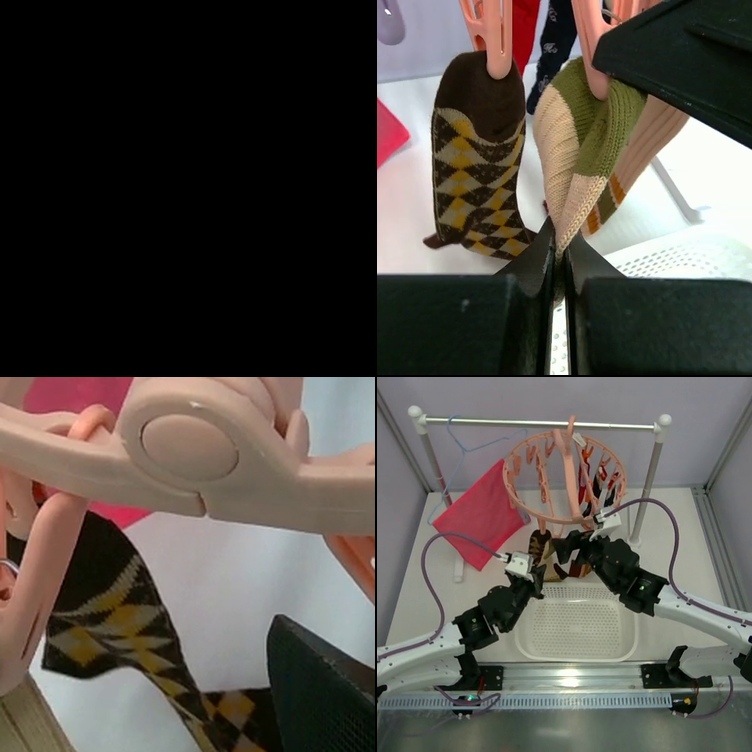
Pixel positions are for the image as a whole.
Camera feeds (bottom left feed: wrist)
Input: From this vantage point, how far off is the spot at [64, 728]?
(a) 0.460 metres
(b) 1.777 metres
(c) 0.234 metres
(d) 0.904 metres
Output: a
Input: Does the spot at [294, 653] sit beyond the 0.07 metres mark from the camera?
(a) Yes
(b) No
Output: a
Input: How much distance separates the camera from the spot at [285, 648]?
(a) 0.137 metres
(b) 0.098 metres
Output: a
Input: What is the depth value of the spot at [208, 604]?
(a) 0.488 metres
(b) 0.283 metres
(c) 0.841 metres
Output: a
